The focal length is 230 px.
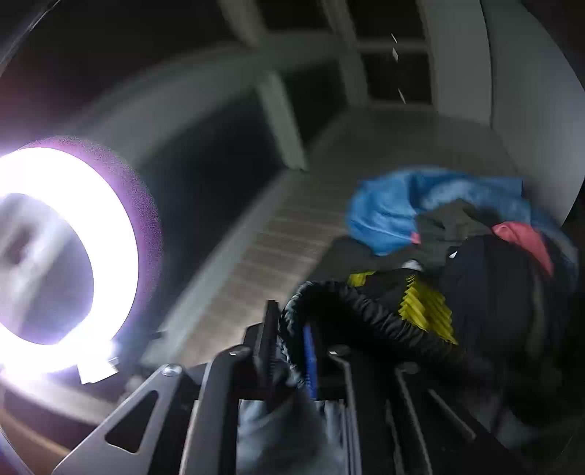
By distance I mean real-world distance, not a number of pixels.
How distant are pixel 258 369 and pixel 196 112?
534 mm

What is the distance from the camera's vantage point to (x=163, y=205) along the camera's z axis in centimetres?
44.4

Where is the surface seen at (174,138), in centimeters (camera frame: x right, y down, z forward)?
(-25.9, -23.9, 40.9)

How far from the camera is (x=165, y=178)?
42.9cm

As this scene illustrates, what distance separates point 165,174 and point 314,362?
499 mm

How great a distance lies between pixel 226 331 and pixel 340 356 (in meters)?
0.36

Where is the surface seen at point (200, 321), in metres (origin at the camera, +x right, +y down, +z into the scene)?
(-0.183, 0.151, 0.410)

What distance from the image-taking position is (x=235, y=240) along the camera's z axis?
0.53m

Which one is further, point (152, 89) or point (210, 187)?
point (210, 187)

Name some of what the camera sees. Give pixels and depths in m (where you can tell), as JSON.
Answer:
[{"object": "pale slatted tabletop", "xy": [278, 234], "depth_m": 0.503}, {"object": "bright ring light", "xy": [109, 204]}, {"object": "ribbed elastic band", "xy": [351, 310]}]

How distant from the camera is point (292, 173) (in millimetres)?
649

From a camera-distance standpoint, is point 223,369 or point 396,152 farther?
point 396,152

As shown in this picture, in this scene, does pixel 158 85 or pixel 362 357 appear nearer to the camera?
pixel 362 357

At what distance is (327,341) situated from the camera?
3.30 inches

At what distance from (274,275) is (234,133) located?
392 millimetres

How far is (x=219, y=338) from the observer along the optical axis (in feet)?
1.24

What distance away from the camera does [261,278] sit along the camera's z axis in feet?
1.44

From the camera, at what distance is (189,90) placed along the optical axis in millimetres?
369
